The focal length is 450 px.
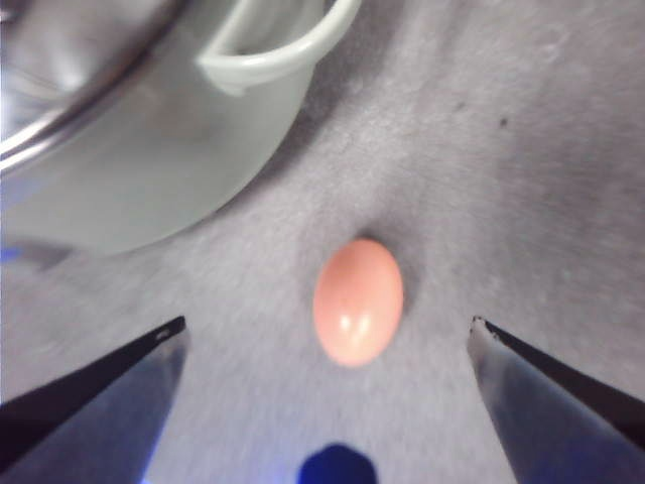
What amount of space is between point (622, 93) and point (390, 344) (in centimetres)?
18.0

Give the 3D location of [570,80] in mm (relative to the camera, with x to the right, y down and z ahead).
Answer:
(128, -85, 243)

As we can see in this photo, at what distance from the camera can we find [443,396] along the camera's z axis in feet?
0.766

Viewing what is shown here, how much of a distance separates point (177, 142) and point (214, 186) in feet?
0.147

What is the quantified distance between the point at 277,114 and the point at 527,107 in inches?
5.35

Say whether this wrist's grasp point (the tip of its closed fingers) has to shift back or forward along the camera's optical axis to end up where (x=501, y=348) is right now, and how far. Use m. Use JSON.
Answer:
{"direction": "back", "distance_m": 0.036}

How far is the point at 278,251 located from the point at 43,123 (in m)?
0.142

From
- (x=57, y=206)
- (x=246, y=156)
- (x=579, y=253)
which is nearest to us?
(x=57, y=206)

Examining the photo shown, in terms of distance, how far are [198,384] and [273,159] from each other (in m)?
0.131

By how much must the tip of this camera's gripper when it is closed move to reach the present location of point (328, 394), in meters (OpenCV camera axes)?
(-0.001, 0.055, 0.105)

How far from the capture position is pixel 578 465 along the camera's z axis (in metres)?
0.054

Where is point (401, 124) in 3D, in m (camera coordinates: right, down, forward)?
(0.039, -0.064, 0.251)

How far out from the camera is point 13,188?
0.136 m

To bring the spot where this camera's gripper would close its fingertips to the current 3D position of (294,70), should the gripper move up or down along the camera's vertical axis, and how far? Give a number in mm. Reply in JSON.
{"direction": "up", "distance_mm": 78}

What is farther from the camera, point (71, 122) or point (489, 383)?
point (71, 122)

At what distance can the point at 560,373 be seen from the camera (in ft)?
0.266

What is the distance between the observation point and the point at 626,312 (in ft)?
0.750

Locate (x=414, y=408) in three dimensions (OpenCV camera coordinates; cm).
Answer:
(1.5, 3.1, 8.3)

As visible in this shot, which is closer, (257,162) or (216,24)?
(216,24)

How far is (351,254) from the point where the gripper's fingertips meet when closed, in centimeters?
9.4

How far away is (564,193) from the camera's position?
0.238 meters

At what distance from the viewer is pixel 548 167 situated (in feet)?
0.787

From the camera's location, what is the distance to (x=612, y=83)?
24.1 centimetres

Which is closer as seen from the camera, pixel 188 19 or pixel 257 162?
pixel 188 19

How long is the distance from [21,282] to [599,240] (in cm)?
32.1

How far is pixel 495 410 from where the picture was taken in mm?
100

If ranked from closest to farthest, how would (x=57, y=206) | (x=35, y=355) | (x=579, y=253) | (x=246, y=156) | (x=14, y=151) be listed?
(x=14, y=151), (x=57, y=206), (x=246, y=156), (x=579, y=253), (x=35, y=355)
